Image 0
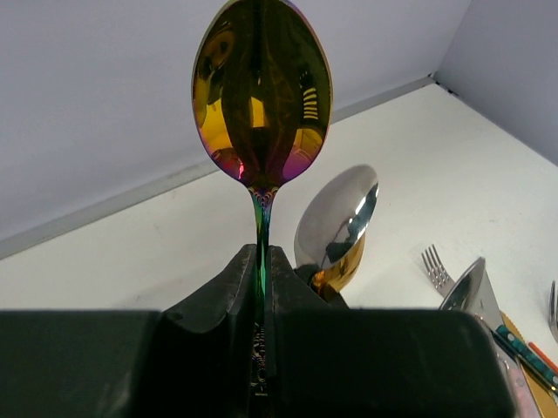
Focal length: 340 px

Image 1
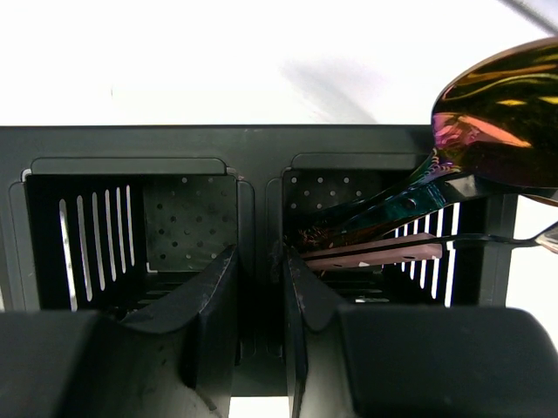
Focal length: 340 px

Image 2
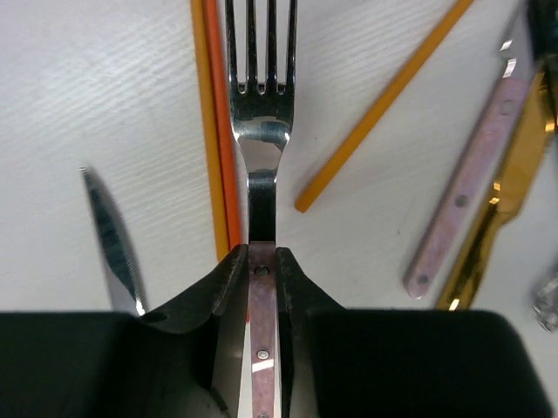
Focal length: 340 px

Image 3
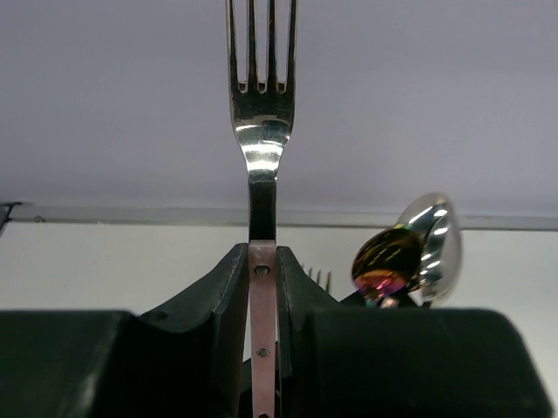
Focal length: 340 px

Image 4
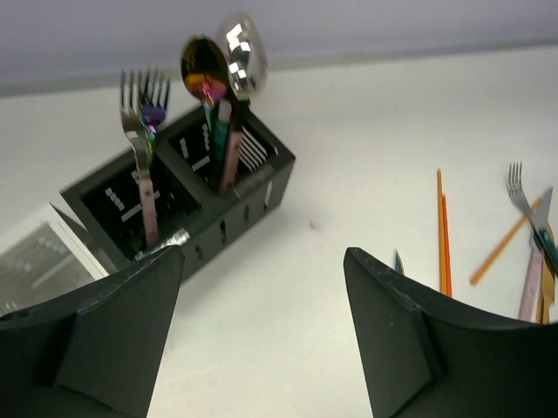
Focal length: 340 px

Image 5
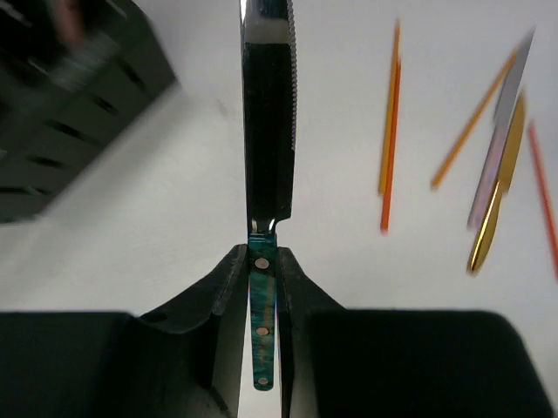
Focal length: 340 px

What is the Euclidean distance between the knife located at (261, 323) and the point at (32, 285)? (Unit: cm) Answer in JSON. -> {"estimate_cm": 29.0}
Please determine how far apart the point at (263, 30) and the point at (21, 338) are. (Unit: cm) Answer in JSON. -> {"estimate_cm": 9.1}
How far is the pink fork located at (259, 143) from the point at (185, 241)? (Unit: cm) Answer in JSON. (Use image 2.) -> {"estimate_cm": 7.3}
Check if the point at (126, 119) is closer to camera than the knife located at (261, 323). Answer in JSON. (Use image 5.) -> {"estimate": false}
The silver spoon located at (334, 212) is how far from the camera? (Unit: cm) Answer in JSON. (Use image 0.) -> {"estimate_cm": 17.5}
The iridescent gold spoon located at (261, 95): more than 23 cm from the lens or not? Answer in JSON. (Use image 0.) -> {"estimate": false}
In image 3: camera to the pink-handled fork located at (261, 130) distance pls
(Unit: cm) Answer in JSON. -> {"estimate_cm": 12.9}
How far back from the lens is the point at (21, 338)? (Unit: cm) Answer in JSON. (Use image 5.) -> {"estimate_cm": 3.2}
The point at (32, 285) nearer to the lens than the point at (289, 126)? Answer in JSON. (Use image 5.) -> {"estimate": false}
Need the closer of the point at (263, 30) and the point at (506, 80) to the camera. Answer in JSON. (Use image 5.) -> {"estimate": "point at (263, 30)"}
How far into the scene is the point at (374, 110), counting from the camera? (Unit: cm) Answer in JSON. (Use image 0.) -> {"estimate_cm": 52.9}
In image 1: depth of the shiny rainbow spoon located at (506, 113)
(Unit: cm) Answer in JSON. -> {"estimate_cm": 9.4}
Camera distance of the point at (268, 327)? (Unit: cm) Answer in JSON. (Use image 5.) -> {"estimate_cm": 15.4}
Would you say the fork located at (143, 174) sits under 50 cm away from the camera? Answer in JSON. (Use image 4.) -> {"estimate": true}
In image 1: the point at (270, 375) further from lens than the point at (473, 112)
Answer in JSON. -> {"estimate": true}
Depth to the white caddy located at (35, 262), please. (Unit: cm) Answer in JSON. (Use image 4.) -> {"estimate_cm": 30.5}
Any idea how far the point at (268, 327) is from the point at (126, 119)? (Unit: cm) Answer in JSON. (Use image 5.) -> {"estimate_cm": 25.2}
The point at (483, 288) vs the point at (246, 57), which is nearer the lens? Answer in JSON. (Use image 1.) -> {"estimate": "point at (483, 288)"}
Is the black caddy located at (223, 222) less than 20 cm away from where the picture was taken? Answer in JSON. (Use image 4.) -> {"estimate": false}
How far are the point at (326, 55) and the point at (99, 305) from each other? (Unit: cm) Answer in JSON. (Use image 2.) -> {"estimate_cm": 17.8}
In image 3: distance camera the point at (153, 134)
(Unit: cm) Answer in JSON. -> {"estimate_cm": 35.7}
